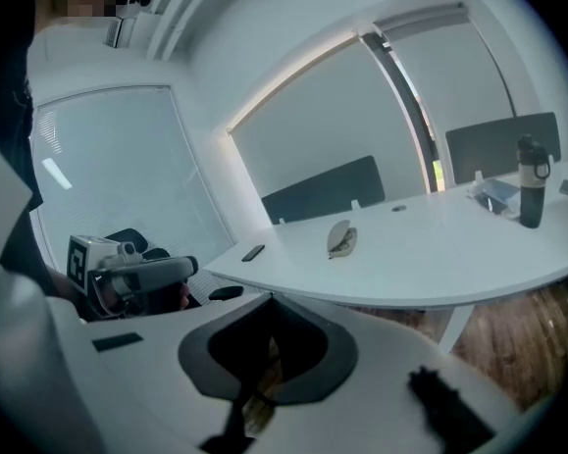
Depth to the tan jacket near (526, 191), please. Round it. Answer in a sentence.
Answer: I can't spot any tan jacket.
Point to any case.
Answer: (342, 239)
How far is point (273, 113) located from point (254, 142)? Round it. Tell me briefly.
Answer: Around 11 in.
